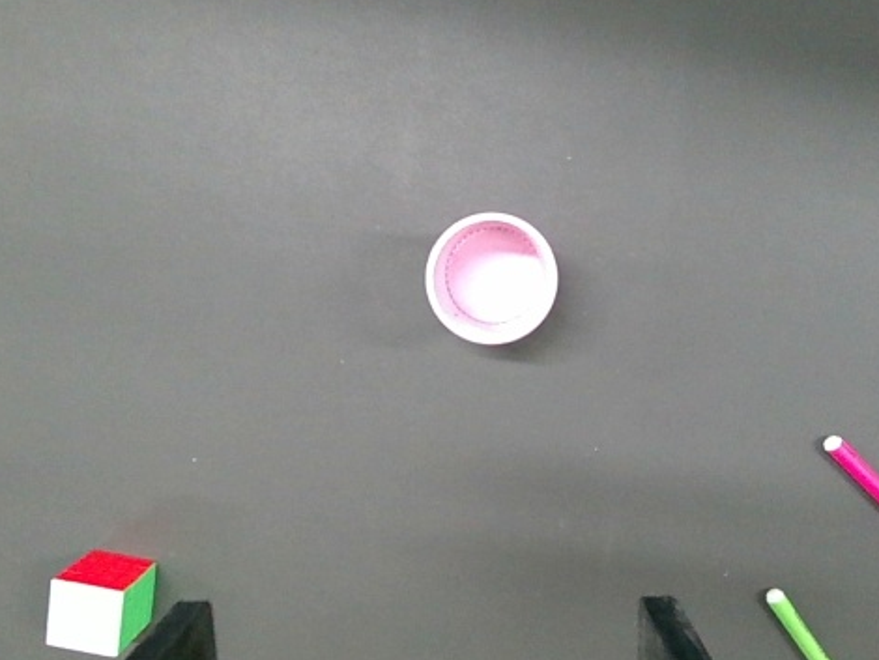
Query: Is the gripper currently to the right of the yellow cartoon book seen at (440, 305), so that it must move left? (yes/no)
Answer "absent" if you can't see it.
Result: absent
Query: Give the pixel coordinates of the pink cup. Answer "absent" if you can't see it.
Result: (494, 281)
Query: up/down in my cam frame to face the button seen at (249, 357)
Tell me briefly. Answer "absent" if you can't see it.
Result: absent
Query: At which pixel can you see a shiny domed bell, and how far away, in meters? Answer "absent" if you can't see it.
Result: absent
